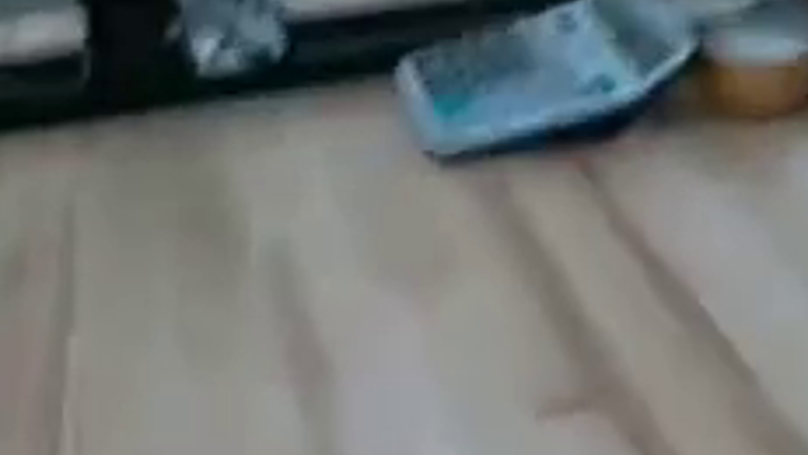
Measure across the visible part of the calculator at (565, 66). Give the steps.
Real size ≈ 16.6 cm
Edge pixels: (413, 125), (687, 20)
Apparent size = √((687 - 413)² + (125 - 20)²) = 293 px
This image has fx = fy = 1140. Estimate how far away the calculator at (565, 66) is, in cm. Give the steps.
Distance = focal length × real size / apparent size = 1140 × 16.6 / 293 = 64.6 cm
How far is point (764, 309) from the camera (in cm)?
48.3
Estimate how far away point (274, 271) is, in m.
0.54
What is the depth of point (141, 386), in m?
0.47
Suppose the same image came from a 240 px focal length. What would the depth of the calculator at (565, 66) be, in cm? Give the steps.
Distance = focal length × real size / apparent size = 240 × 16.6 / 293 = 13.6 cm
